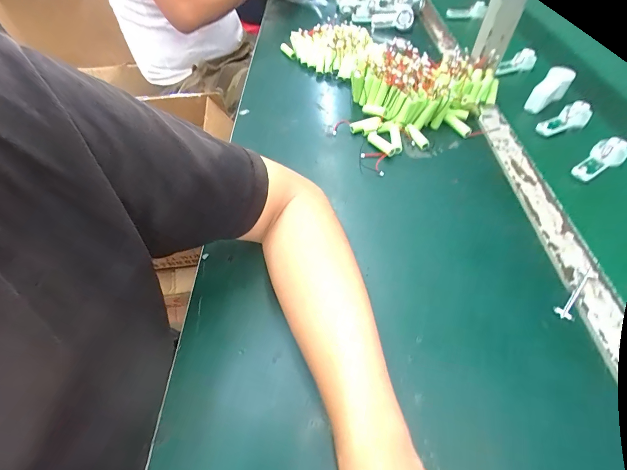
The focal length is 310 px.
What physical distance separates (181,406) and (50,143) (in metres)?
0.228

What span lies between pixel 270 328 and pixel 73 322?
0.520ft

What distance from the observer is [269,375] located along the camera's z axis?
11.24 inches

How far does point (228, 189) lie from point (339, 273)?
12.3 cm

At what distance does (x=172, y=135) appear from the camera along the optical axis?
229mm

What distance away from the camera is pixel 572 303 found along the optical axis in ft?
1.031

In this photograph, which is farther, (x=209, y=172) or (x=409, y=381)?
(x=409, y=381)

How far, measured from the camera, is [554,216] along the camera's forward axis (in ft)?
1.270

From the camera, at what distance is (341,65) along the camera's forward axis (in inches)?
23.63

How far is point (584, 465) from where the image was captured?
0.780ft

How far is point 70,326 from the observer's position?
0.730ft

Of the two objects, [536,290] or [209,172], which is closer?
[209,172]

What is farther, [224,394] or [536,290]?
[536,290]

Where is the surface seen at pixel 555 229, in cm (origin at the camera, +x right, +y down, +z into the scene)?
(29.3, -0.7, 37.5)

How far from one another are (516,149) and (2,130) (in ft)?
1.880

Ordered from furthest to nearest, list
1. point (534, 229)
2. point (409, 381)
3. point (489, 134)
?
point (489, 134), point (534, 229), point (409, 381)

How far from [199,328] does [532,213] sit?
41.8cm

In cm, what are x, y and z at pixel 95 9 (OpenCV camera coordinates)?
(-88.3, -91.2, 125.7)

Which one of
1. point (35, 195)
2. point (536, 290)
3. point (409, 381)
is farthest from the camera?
point (536, 290)

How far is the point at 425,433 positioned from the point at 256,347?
0.164 metres

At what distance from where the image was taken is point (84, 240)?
210mm

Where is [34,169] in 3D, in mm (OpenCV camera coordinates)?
(-156, -37, 173)

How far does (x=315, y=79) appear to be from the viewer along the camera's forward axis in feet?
2.041
